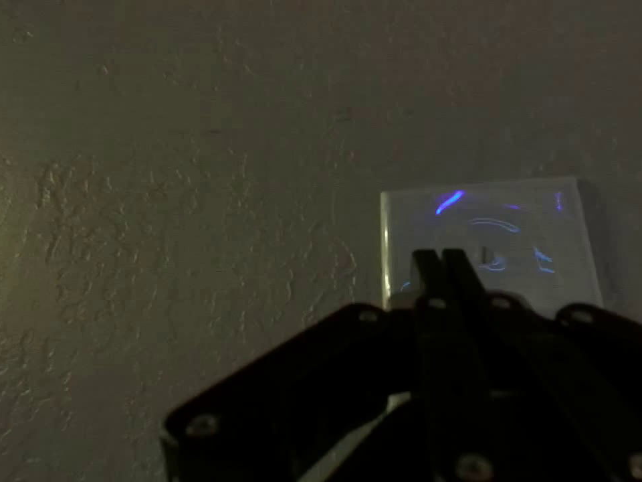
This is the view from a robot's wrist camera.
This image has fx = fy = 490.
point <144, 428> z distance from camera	0.199 m
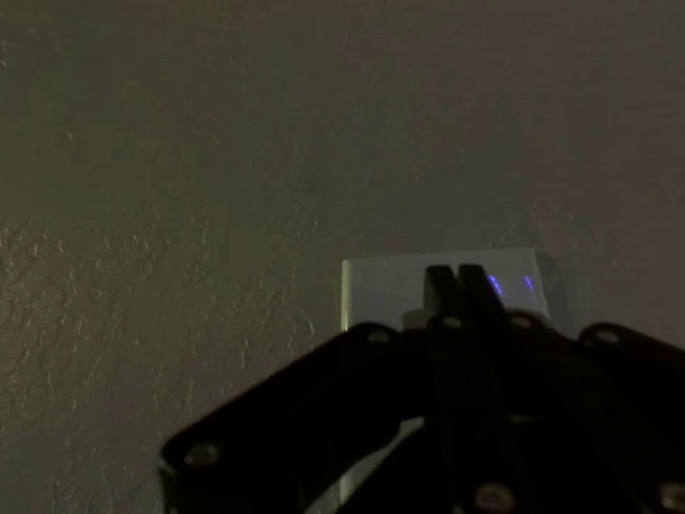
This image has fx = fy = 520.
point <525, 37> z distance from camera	0.282 m
